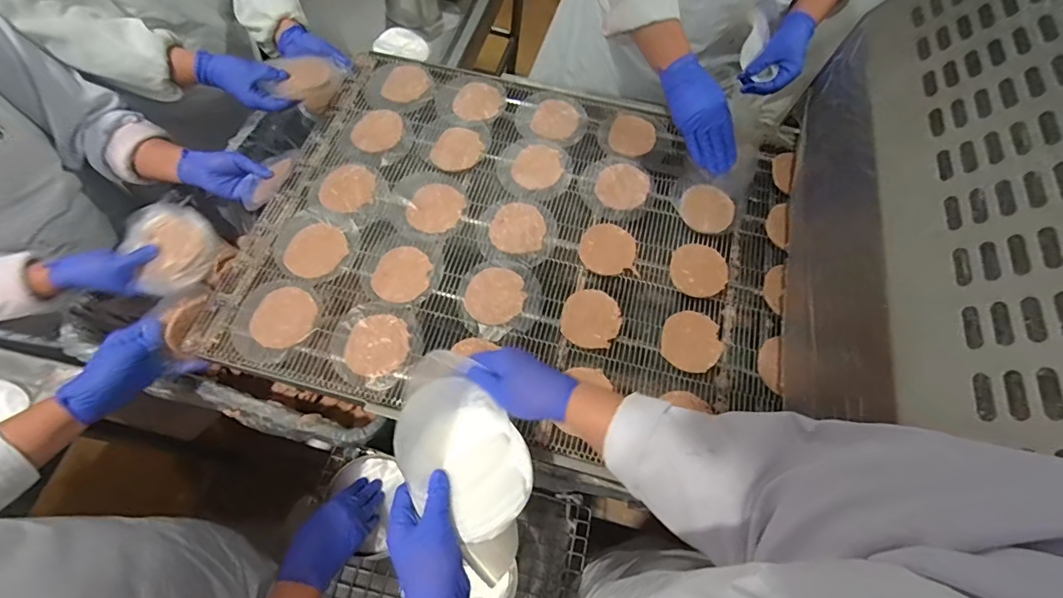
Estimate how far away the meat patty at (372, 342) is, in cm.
63.5
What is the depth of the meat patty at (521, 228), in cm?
72.1
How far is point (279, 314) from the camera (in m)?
0.64
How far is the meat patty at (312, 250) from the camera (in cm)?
68.8
